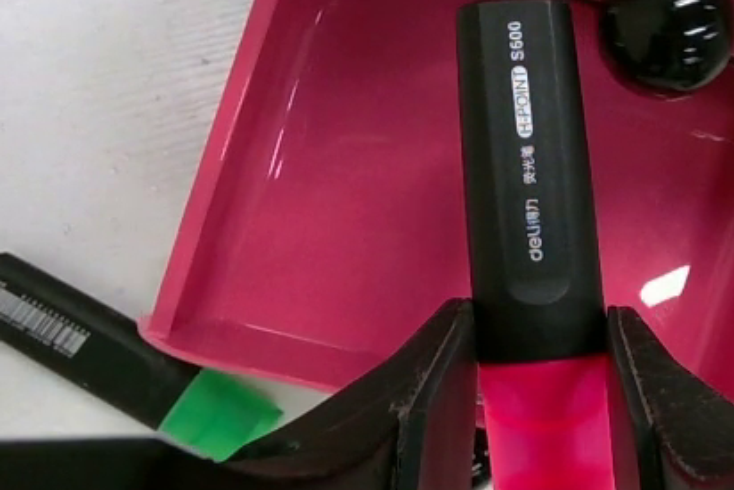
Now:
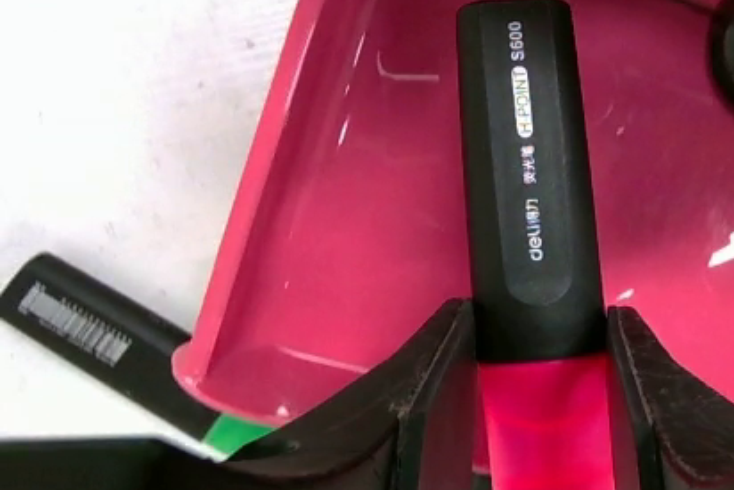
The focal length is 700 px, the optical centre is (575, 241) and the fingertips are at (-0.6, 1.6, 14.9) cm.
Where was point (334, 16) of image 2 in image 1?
[283, 23]
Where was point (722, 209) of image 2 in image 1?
[635, 189]
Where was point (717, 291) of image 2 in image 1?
[634, 264]
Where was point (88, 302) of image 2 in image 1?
[47, 298]
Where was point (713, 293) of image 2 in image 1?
[631, 265]
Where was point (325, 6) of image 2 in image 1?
[275, 13]
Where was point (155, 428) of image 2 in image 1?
[130, 424]
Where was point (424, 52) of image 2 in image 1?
[365, 56]
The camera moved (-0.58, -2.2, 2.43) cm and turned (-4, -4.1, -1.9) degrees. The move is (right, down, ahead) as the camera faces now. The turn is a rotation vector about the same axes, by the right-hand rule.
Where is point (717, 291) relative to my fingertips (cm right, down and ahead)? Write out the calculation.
In image 1: (634, 264)
Lens distortion: small
Without the rotation = (634, 264) rotated by (4, 4.1, 1.9) degrees = (685, 218)
Disparity in y = 218 - 291 = -73 px
Pixels from centre = 218 - 241 = -23 px
Depth = (focal length * move down - pixels from centre * move ahead) / disparity = (700 * (-2.2) - (-23) * 2.43) / (-73) = (-1540 - (-55.89)) / (-73) = -1484.11 / (-73) = 20.3 cm
Right of the camera = (x - centre x) * depth / focal length = (717 - 575) * 20.3 / 700 = 4.1 cm
Down from the camera = (y - centre y) * depth / focal length = (291 - 241) * 20.3 / 700 = 1.4 cm
Offset = (right, down, depth) - fingertips = (4.1, 1.4, 20.3) - (-0.6, 1.6, 14.9) = (4.7, -0.2, 5.4) cm
Would the fingertips close on that exact spot? no
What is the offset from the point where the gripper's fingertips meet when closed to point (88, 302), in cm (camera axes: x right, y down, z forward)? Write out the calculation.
In image 1: (47, 298)
Lens distortion: small
Without the rotation = (47, 298) rotated by (4, 4.1, 1.9) degrees = (122, 232)
Disparity in y = 232 - 302 = -70 px
Pixels from centre = 232 - 241 = -9 px
Depth = (focal length * move down - pixels from centre * move ahead) / disparity = (700 * (-2.2) - (-9) * 2.43) / (-70) = (-1540 - (-21.87)) / (-70) = -1518.13 / (-70) = 21.7 cm
Right of the camera ≈ -15.3 cm
Down from the camera ≈ 1.9 cm
Offset = (right, down, depth) - fingertips = (-15.3, 1.9, 21.7) - (-0.6, 1.6, 14.9) = (-14.7, 0.3, 6.8) cm
Would the fingertips close on that exact spot? no
